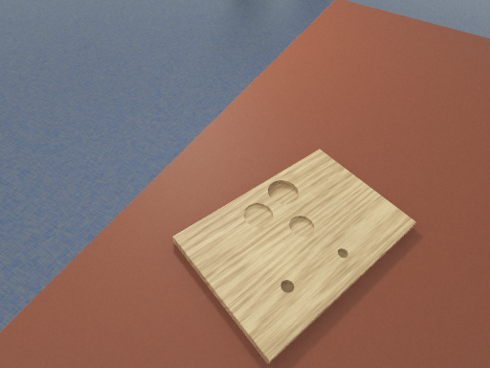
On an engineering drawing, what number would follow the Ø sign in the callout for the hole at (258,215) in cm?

3.0

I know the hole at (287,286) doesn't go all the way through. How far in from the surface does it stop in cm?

0.7

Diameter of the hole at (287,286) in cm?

1.2

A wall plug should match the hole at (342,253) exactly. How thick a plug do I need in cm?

1.0

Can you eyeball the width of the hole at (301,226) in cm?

2.5

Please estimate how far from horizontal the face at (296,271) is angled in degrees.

0

